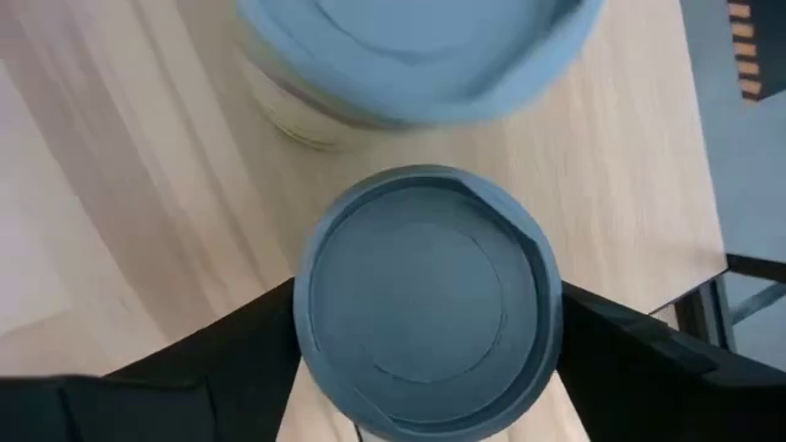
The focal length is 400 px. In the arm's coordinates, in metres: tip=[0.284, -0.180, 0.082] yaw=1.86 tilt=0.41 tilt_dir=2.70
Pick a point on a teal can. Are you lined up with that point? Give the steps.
Teal can: pixel (429, 301)
Where the gripper would land: (429, 291)
Gap right in the image ~ -0.005 m
Gap up in the image ~ 0.000 m
Image right, in the arm's axes = (cos(yaw), sin(yaw)) = (cos(1.86), sin(1.86)) = (-0.285, 0.958)
Image up, in the arm's axes = (-sin(yaw), cos(yaw)) = (-0.958, -0.285)
Move = gap right * image right + gap up * image up = -0.005 * (-0.285, 0.958) + 0.000 * (-0.958, -0.285) = (0.001, -0.005) m
Goal = tip + move = (0.284, -0.180) + (0.001, -0.005) = (0.285, -0.185) m
Length of the move = sqrt(0.001**2 + (-0.005)**2) = 0.005 m
Lined up (within 0.02 m)? 0.005 < 0.02, so yes
